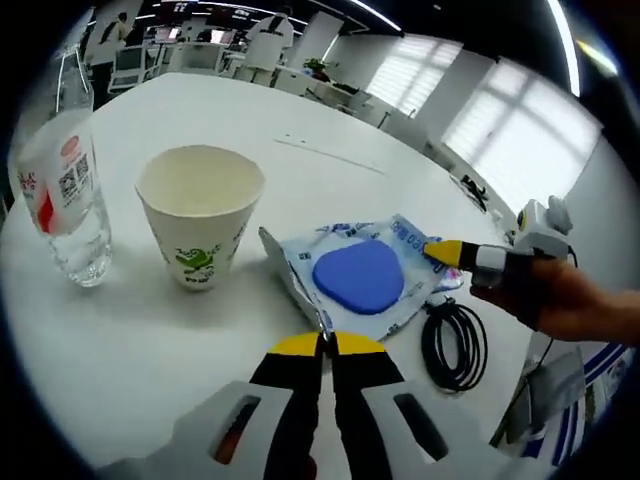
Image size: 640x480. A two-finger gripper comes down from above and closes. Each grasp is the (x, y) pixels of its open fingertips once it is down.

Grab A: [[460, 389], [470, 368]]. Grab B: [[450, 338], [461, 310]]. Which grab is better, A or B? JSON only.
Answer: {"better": "B", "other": "too_narrow"}

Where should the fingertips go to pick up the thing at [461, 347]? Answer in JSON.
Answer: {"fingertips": [[451, 356], [466, 399]]}

